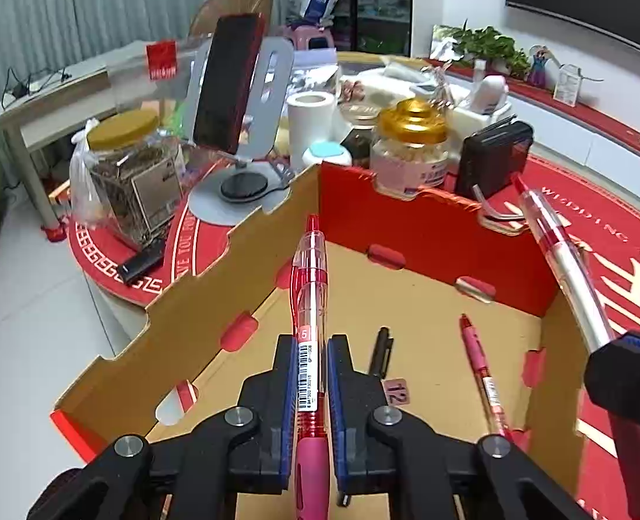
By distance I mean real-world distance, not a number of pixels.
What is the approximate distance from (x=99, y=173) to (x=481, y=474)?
1.681 feet

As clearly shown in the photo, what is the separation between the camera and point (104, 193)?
0.444 m

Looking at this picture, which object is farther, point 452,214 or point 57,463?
point 57,463

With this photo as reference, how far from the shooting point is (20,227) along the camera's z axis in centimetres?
118.1

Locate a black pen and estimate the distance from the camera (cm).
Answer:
[382,352], 26.2 cm

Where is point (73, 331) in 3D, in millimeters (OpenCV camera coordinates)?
(-675, 199, 803)

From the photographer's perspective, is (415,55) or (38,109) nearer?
(38,109)

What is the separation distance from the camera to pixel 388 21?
1822mm

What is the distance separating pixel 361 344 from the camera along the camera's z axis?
277mm

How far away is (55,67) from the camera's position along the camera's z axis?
53.03 inches

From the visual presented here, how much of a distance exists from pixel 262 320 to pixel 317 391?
0.649 ft

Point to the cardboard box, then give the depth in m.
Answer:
(436, 302), 0.307 m

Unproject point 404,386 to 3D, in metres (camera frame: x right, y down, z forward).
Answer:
(0.063, 0.093, 0.247)

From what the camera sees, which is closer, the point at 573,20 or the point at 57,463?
the point at 57,463

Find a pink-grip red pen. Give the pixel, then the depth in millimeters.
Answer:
[310, 384], 107 millimeters

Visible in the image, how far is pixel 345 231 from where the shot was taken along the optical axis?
1.147 ft

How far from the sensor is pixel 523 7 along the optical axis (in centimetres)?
128.4

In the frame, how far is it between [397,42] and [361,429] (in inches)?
90.53

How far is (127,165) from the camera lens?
0.407 metres

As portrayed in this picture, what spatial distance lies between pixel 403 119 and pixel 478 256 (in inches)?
7.62

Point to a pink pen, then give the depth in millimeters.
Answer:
[482,372], 245 millimeters
